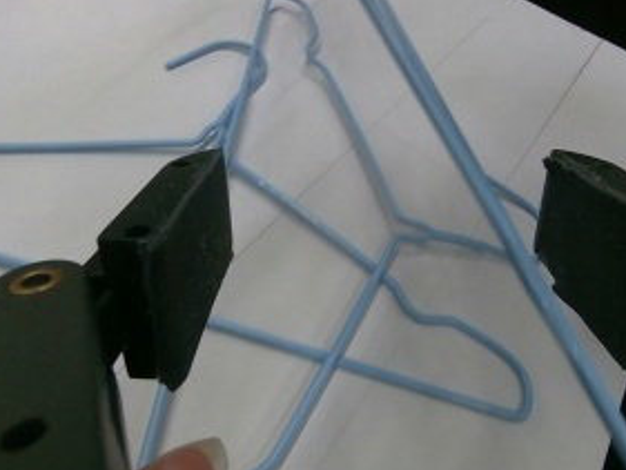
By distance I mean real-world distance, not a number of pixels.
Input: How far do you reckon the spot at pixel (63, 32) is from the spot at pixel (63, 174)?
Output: My estimate is 12.0 centimeters.
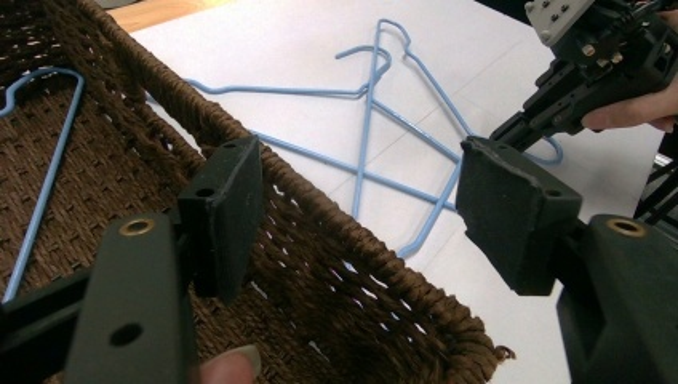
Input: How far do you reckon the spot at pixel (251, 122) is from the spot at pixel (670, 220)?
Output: My estimate is 143.8 centimeters.
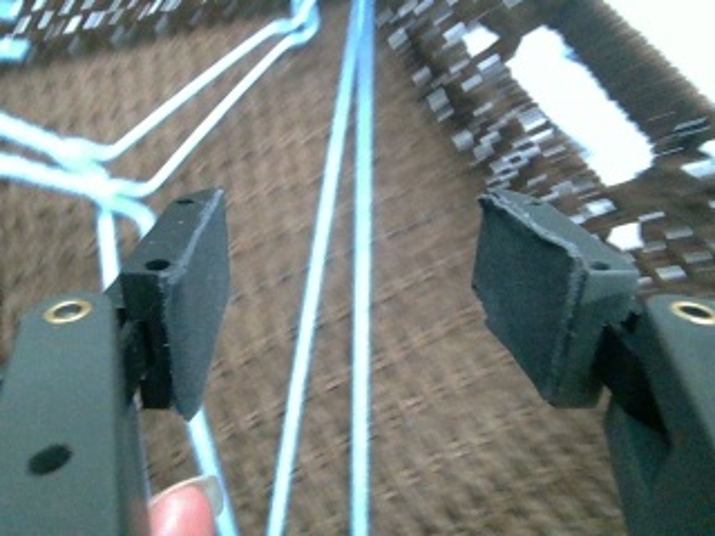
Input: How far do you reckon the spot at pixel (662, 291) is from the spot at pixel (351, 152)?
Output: My estimate is 15.6 centimeters.
